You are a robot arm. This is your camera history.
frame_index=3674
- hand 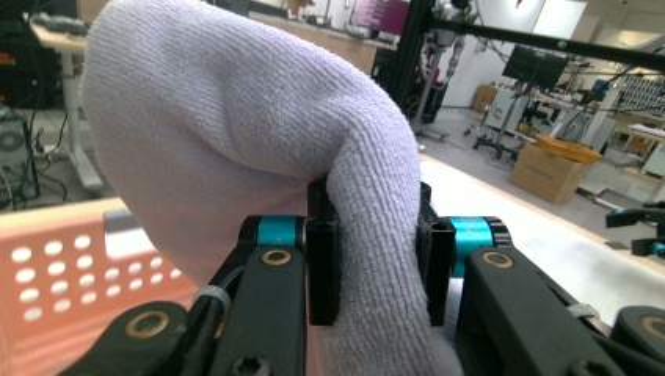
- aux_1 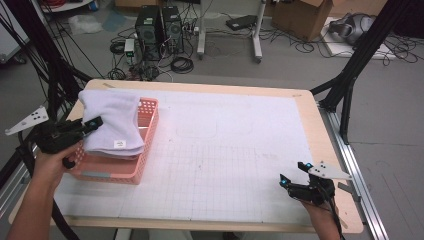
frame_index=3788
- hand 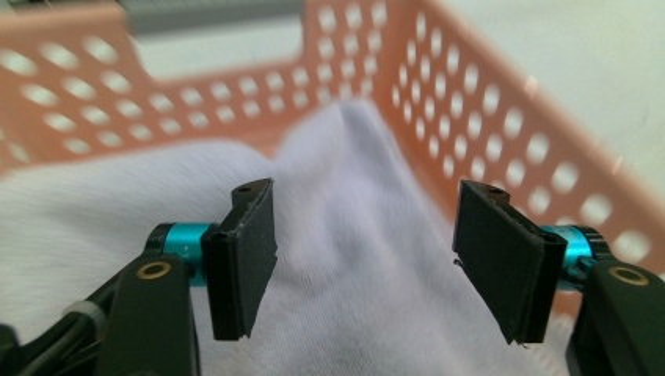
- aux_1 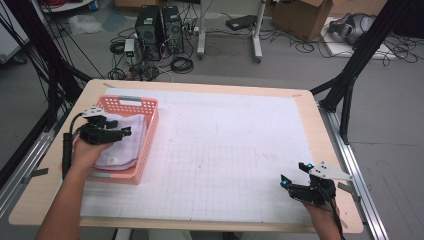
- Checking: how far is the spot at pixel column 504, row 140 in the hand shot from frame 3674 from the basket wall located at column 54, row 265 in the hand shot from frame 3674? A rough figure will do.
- 434 centimeters
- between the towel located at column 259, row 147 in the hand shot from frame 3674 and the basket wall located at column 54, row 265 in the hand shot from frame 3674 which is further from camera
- the basket wall
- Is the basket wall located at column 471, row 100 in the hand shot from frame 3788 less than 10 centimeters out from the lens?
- no
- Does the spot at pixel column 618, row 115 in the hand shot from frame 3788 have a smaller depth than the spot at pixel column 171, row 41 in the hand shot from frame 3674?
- no
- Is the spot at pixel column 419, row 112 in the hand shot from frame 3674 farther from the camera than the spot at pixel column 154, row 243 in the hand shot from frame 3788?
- yes
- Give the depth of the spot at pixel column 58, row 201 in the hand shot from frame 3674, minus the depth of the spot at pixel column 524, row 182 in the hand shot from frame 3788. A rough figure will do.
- 120 centimeters
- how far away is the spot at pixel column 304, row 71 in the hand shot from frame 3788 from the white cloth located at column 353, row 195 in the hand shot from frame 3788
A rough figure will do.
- 8 centimeters
